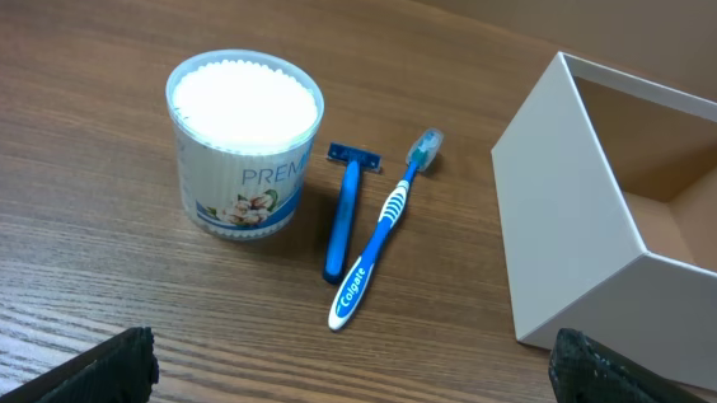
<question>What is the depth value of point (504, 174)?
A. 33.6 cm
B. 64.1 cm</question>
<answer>A</answer>
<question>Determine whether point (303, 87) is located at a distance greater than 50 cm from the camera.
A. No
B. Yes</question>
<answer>A</answer>
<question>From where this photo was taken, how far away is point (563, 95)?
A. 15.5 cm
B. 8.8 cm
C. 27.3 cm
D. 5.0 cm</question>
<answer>C</answer>
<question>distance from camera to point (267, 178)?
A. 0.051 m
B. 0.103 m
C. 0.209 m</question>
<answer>C</answer>
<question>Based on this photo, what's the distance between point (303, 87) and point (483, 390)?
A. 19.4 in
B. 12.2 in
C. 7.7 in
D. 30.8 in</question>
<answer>C</answer>
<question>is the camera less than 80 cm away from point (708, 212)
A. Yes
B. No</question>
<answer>A</answer>
